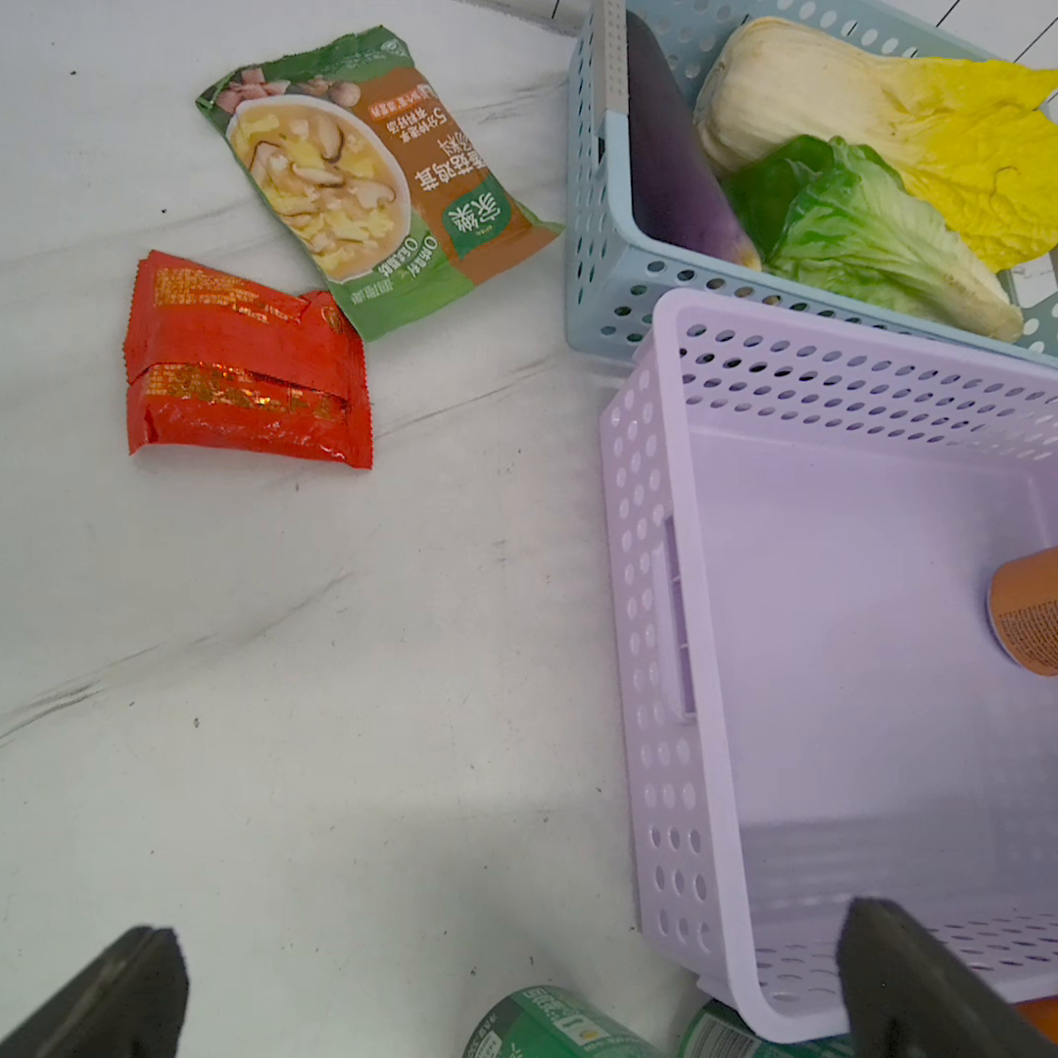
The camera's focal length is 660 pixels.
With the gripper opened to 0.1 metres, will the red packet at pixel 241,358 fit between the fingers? yes
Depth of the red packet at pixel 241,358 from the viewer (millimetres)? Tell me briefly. The estimated depth of the red packet at pixel 241,358 from the camera is 266 millimetres.
